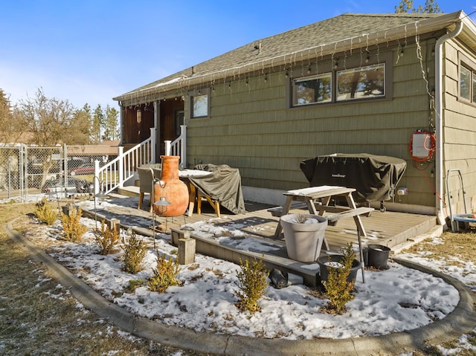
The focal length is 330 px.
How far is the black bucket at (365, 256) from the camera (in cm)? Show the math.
Opposite edges: (365, 246), (366, 267)
Physical size: about 23.9 cm
Size in pixels = sqrt((366 - 365)^2 + (267 - 246)^2) = 21 px
Depth = focal length * physical size / size in pixels = 330 * 23.9 / 21 = 375.6 cm
